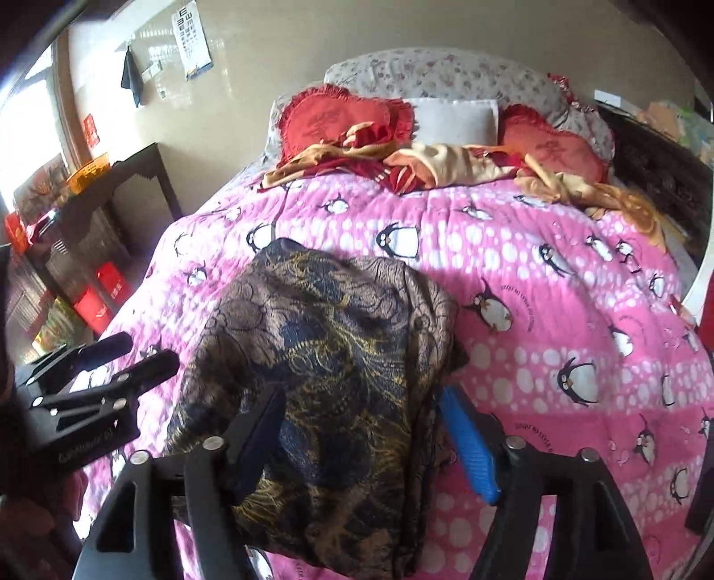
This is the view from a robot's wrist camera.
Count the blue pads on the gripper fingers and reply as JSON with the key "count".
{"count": 1}
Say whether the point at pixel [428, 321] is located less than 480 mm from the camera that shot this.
yes
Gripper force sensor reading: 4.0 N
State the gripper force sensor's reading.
The gripper force sensor reads 4.0 N.
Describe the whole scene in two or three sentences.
A bed with a pink penguin-patterned cover fills most of the view, with a dark, gold-patterned piece of fabric lying on it in front of black gripper parts. Red and pale pillows and a rumpled red-and-gold cloth are near the headboard. There is a bright window and some dark furniture on the left, and more dark furniture with items on top on the right.
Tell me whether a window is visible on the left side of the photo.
Yes, there is one.
